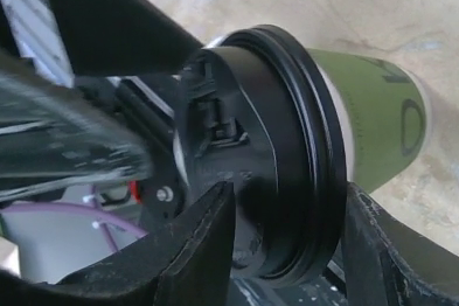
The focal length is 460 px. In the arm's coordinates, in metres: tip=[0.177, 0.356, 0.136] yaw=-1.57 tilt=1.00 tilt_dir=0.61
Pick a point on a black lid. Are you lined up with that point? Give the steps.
Black lid: pixel (258, 126)
Spot straight below the gripper: (285, 192)
Gap right in the picture ~ 0.001 m
Gap up in the picture ~ 0.023 m
Picture right, in the arm's axes = (cos(yaw), sin(yaw)) = (cos(-1.57), sin(-1.57)) = (0.001, -1.000)
Picture up, in the arm's axes = (-sin(yaw), cos(yaw)) = (1.000, 0.001)
Move = gap right * picture right + gap up * picture up = 0.001 * (0.001, -1.000) + 0.023 * (1.000, 0.001) = (0.023, -0.001) m
Goal = tip + move = (0.177, 0.356) + (0.023, -0.001) = (0.200, 0.355) m
Distance to move = sqrt(0.023**2 + (-0.001)**2) = 0.023 m
Lined up (within 0.02 m)? 0.023 >= 0.02, so no
